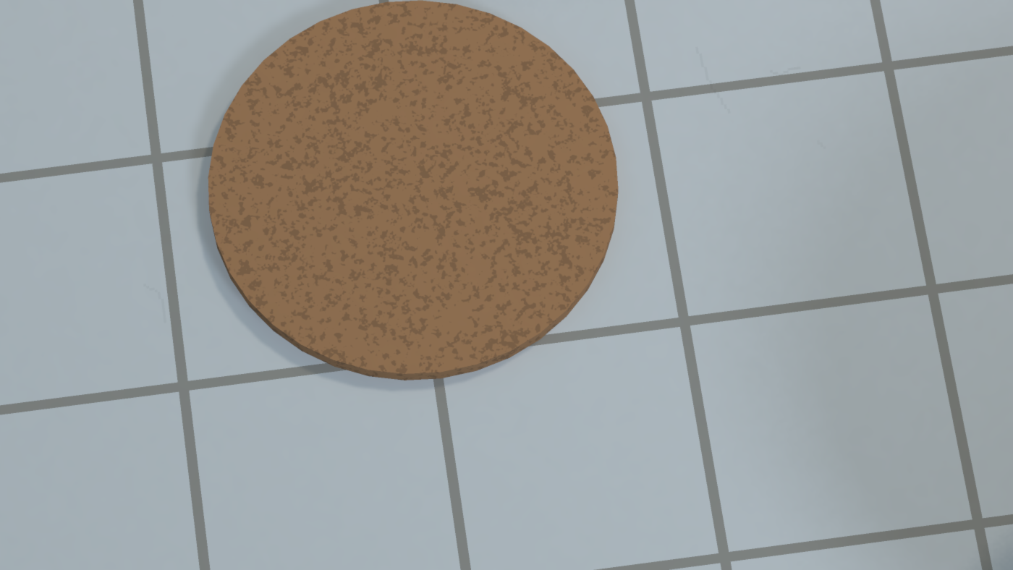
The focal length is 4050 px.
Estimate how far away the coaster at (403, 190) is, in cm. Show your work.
Actual size ≈ 9.5 cm
Edges: (209, 200), (617, 180)
Size in pixels = √((617 - 209)² + (200 - 180)²) = 408 px
Depth = focal length · actual size / size in pixels = 4050 · 9.5 / 408 = 94.3 cm
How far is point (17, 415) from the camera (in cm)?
92.7
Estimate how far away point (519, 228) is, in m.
0.941
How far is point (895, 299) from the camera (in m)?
0.939
